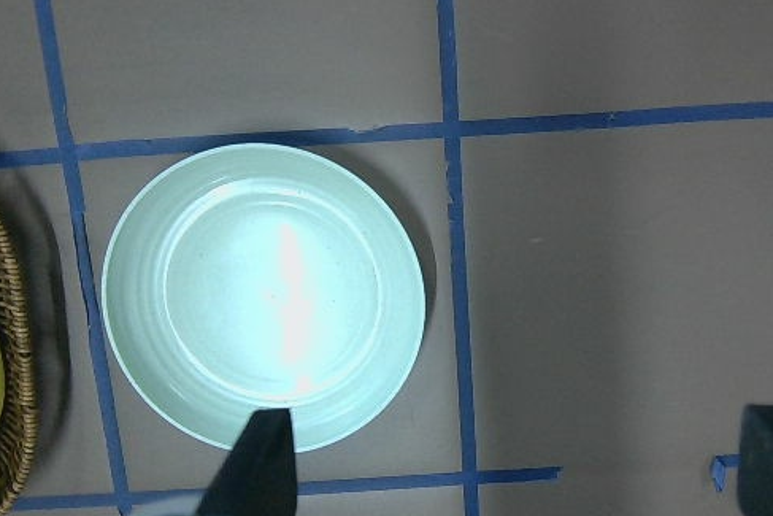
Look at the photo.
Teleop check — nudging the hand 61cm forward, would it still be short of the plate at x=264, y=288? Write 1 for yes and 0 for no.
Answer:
0
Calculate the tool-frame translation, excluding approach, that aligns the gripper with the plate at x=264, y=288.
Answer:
144mm to the left, then 52mm down.
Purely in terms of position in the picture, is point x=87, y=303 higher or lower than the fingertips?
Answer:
Higher.
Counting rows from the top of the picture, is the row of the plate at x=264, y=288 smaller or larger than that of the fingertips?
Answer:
Smaller.
